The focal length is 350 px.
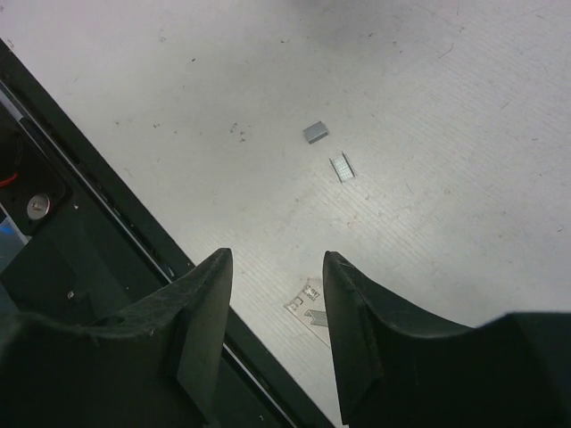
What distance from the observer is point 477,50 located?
11.62 inches

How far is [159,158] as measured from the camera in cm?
35.6

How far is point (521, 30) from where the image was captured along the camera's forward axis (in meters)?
0.289

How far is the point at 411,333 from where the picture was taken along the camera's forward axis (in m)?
0.061

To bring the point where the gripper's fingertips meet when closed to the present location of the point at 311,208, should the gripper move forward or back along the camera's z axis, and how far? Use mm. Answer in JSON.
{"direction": "forward", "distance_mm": 154}

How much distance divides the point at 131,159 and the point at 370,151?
0.794 feet

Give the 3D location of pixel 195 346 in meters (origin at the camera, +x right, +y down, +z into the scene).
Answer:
(-0.022, 0.033, 0.086)

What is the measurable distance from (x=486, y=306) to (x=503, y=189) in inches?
3.53

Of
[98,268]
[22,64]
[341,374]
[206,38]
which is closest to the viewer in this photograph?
[341,374]

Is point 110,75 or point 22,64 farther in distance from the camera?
point 22,64

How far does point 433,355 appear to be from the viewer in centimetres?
4.6

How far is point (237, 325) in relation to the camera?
302 mm

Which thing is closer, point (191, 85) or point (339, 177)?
point (339, 177)

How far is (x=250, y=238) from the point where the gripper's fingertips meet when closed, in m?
0.166

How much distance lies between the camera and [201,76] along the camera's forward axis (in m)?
0.363

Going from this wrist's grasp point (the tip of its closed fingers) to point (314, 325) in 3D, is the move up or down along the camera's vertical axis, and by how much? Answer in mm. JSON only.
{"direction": "down", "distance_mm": 67}

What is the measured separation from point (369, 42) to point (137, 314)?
12.75 inches

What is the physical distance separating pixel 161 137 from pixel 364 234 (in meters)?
0.225

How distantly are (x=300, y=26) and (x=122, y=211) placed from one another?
25.8 centimetres

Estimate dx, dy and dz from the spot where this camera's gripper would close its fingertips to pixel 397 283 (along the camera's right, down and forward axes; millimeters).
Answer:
(92, 37, 124)

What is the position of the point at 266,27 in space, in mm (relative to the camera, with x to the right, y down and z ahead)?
(-18, -189, 355)

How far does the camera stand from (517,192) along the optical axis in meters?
0.265

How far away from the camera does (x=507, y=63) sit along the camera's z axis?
0.287 m

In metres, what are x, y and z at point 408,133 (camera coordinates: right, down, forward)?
(0.105, -0.067, 0.296)

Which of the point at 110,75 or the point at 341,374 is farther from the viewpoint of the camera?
the point at 110,75

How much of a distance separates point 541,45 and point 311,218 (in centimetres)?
23.4

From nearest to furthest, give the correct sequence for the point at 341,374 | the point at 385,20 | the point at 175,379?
the point at 175,379 < the point at 341,374 < the point at 385,20
